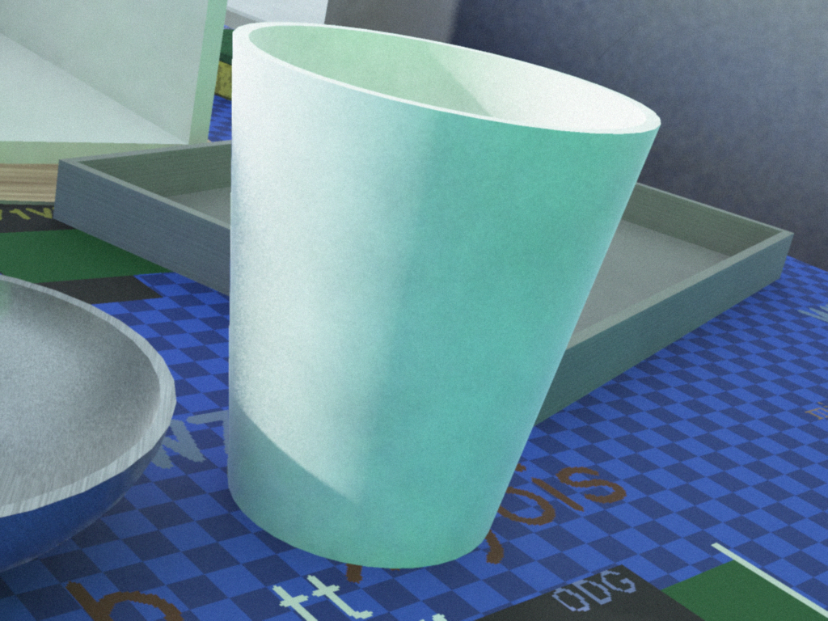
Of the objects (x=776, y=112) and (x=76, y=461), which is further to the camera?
(x=776, y=112)

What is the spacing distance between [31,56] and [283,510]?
0.431 m

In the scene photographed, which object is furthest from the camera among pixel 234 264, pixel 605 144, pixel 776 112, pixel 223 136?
pixel 776 112

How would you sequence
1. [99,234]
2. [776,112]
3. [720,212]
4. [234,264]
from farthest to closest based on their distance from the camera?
[776,112], [720,212], [99,234], [234,264]

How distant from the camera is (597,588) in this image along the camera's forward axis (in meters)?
0.263

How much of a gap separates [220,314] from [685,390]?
0.148 meters

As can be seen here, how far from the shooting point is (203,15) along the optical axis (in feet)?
1.617

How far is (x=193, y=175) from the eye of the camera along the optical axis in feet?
1.533

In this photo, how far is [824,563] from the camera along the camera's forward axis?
295 mm

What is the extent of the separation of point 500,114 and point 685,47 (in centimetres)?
51.3

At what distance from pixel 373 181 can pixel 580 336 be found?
148 mm

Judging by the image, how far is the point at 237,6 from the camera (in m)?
1.652

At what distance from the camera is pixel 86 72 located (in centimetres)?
57.7

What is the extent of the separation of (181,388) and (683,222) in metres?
0.307

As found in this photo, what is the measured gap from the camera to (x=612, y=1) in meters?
0.800

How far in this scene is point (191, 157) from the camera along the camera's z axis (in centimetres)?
46.2

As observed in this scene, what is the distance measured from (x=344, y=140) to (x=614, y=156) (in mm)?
50

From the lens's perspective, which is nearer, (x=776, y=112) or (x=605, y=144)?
(x=605, y=144)

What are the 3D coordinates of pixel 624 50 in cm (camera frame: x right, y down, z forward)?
(13.9, -17.1, 79.7)

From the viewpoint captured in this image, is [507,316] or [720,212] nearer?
[507,316]

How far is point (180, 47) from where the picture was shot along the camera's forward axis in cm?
50.8

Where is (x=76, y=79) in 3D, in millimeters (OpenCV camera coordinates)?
(-162, -111, 582)

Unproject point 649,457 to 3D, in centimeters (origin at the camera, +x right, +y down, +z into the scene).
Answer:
(6.5, 4.0, 33.3)
